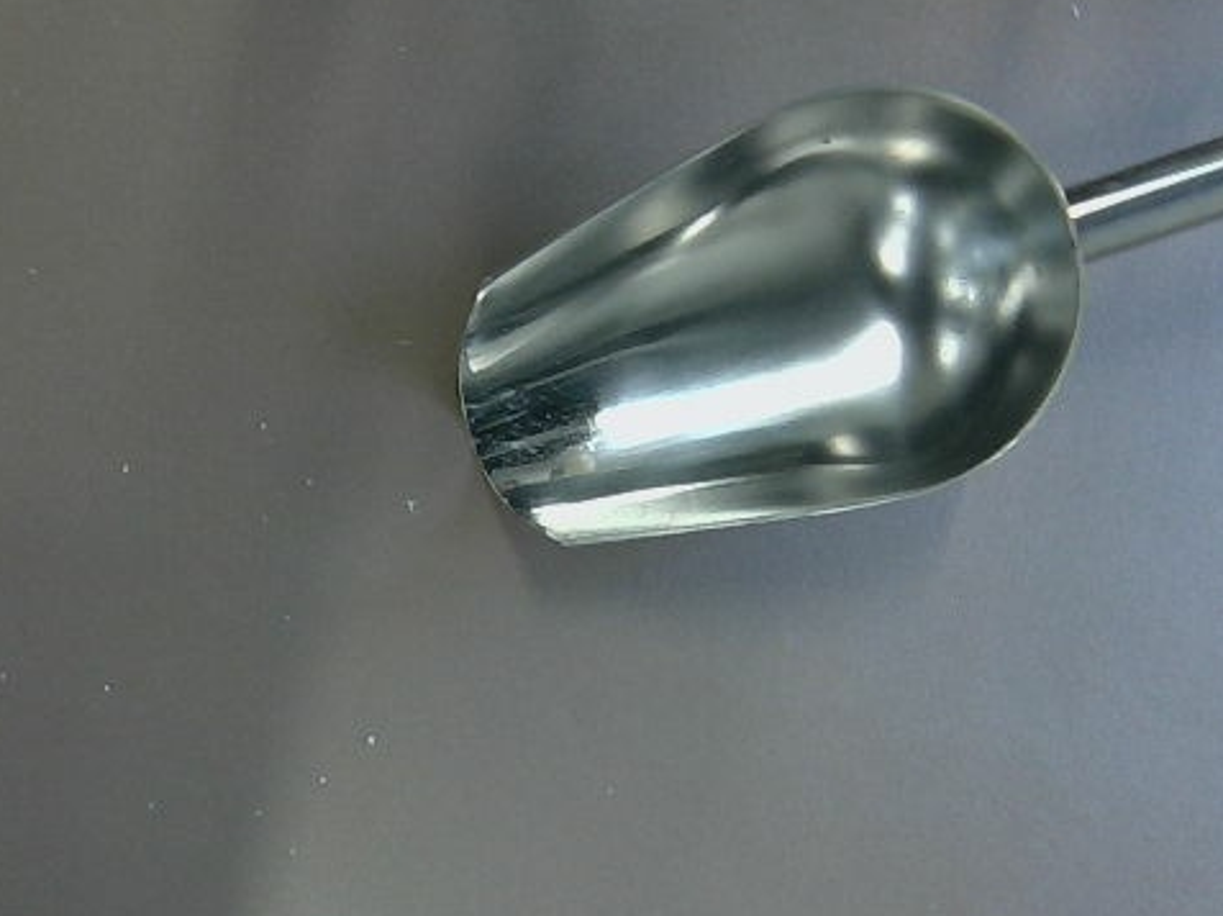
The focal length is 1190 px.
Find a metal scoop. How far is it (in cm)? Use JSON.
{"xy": [783, 324], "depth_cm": 29.5}
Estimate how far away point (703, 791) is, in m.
0.320
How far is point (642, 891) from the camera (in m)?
0.319
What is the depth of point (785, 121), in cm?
28.4
